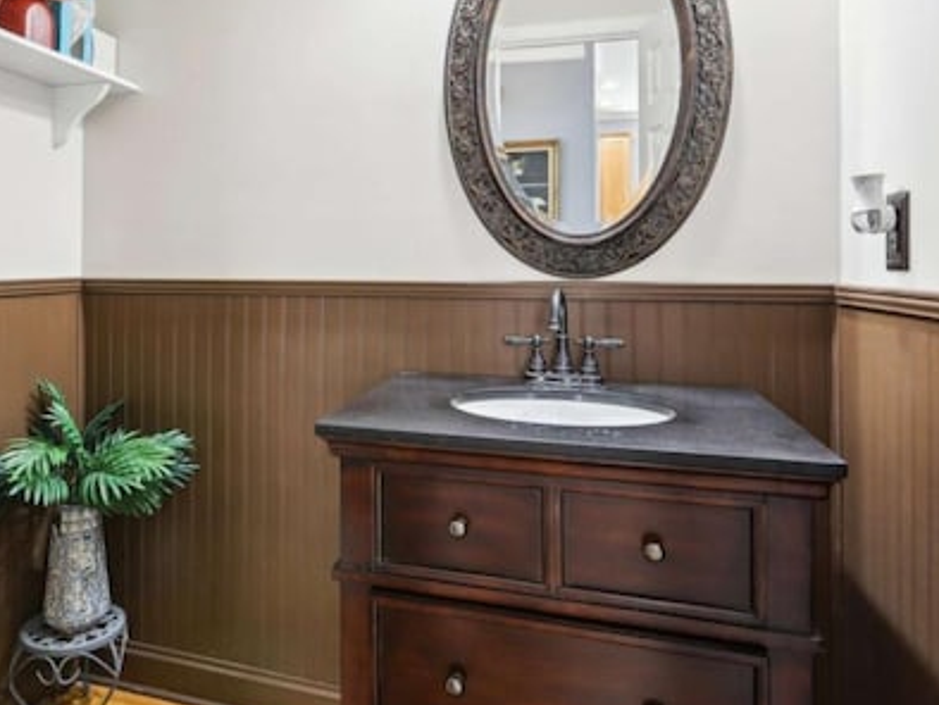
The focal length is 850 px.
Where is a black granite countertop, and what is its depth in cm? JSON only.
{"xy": [654, 444], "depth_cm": 106.9}
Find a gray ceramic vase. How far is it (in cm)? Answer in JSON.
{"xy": [77, 570], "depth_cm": 151.1}
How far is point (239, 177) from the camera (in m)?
1.686
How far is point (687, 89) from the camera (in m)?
1.422
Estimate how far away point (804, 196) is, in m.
1.388
